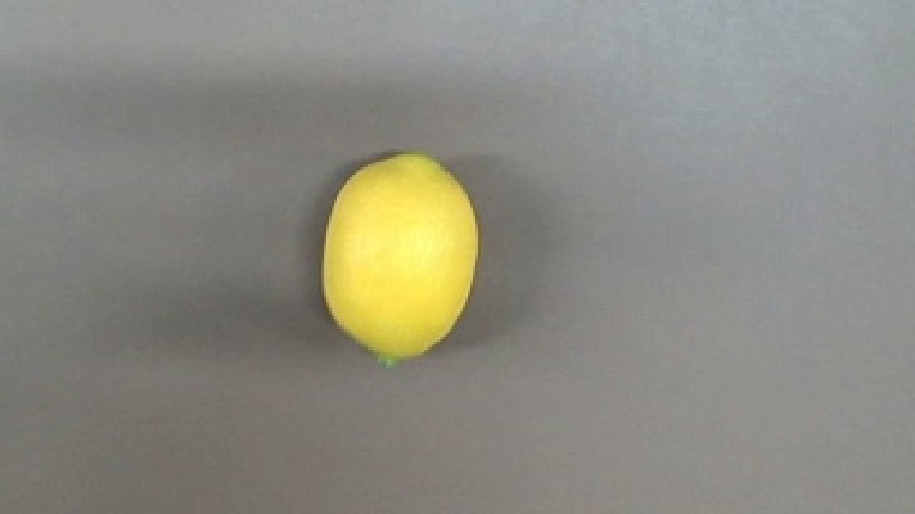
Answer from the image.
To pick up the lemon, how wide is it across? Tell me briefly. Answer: 61 mm
